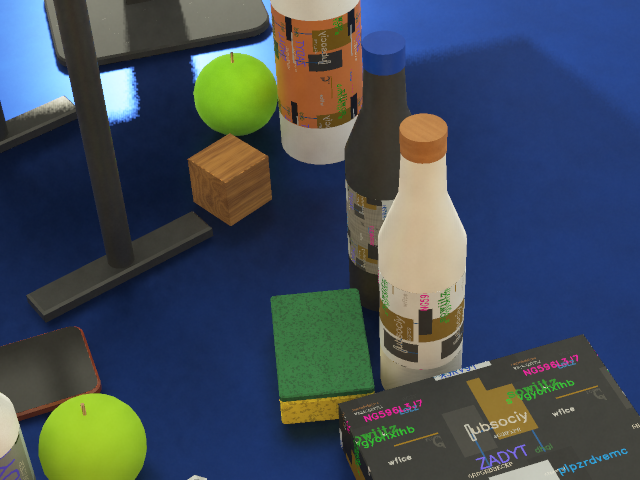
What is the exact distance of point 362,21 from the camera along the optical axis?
1.338m

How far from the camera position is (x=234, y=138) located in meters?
1.119

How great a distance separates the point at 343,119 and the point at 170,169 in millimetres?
164

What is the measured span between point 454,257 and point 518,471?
0.145 metres

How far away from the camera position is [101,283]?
41.11 inches

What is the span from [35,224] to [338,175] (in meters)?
0.267

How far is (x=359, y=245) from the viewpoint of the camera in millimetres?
985

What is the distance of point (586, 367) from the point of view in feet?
2.979

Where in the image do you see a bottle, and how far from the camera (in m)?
(421, 263), 0.854 m

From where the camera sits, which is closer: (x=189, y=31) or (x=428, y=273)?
(x=428, y=273)

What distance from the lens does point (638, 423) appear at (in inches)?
34.20

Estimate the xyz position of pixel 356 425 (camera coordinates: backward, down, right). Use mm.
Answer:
(-878, 125, 25)

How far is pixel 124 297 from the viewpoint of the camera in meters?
1.047

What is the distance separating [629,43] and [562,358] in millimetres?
483

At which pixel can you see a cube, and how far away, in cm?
(230,179), 107.7 cm

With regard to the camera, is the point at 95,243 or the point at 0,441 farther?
the point at 95,243

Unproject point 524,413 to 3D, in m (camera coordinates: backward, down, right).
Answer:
(-0.879, 0.117, 0.138)

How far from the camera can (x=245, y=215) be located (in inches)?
43.84
